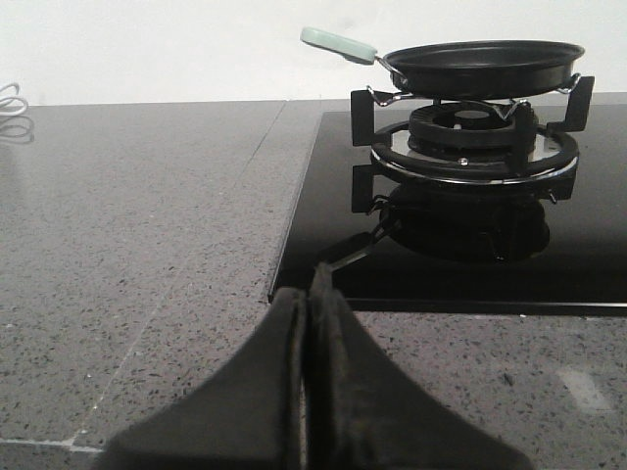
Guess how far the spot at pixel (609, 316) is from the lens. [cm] Maybe 23.2cm.
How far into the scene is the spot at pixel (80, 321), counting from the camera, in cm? Approximately 24.9cm.
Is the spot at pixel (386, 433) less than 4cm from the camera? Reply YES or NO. NO
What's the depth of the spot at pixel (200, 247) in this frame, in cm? The depth is 31.5cm.
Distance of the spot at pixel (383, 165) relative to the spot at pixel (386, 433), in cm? The distance is about 36.8cm.
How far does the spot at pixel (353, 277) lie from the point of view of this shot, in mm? That's 267mm.
